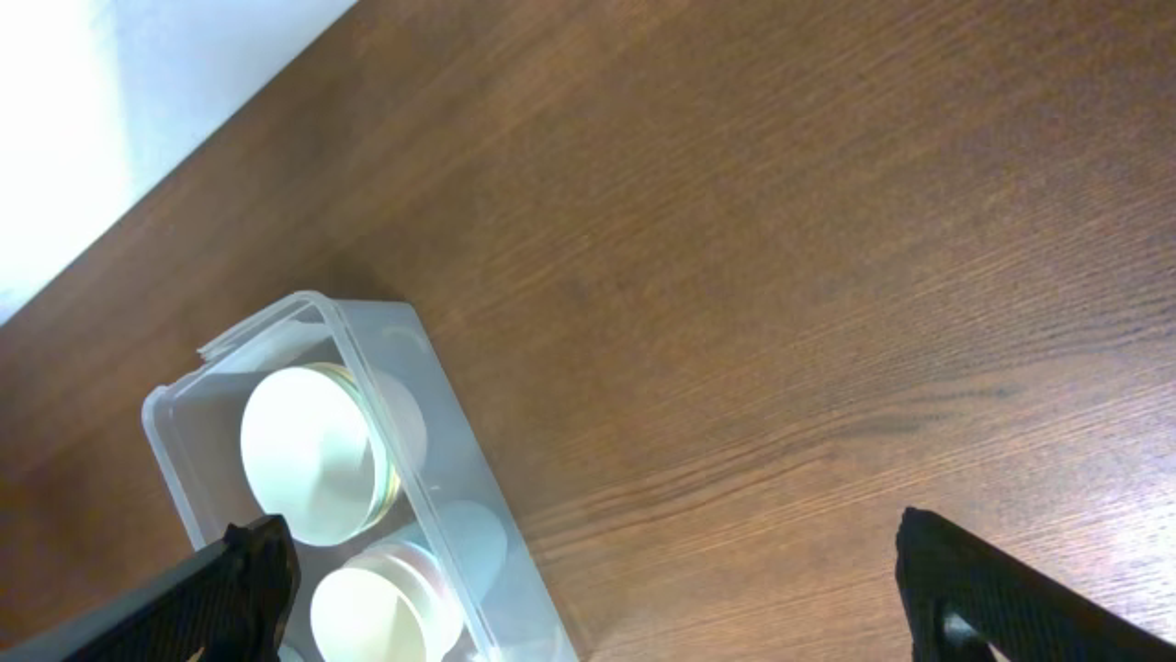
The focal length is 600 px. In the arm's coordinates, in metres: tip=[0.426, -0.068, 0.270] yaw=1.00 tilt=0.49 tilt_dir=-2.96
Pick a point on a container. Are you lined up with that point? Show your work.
Container: pixel (364, 337)
Spot straight below the gripper: (746, 356)
Offset right in the picture ≈ -0.217 m
Offset up in the picture ≈ 0.009 m
Picture right, in the arm's axes = (cos(yaw), sin(yaw)) = (cos(1.00), sin(1.00)) = (0.540, 0.841)
Picture up, in the arm's axes = (-sin(yaw), cos(yaw)) = (-0.841, 0.540)
Move = offset right × picture right + offset up × picture up = -0.217 × (0.540, 0.841) + 0.009 × (-0.841, 0.540) = (-0.125, -0.178) m
Goal = tip + move = (0.426, -0.068) + (-0.125, -0.178) = (0.301, -0.246) m
Distance to move = √((-0.125)² + (-0.178)²) = 0.218 m
Lined up (within 0.02 m)? 0.218 ≥ 0.02, so no
